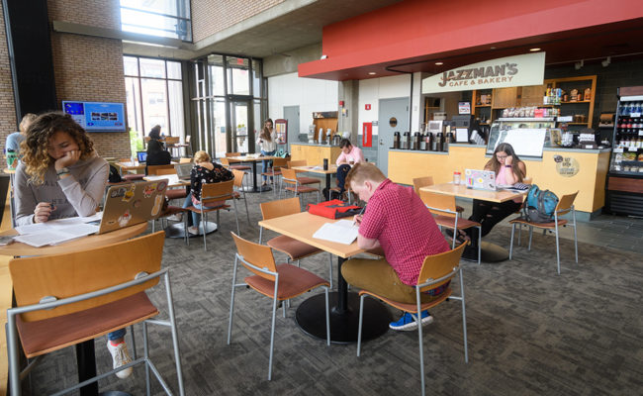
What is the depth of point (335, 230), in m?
2.541
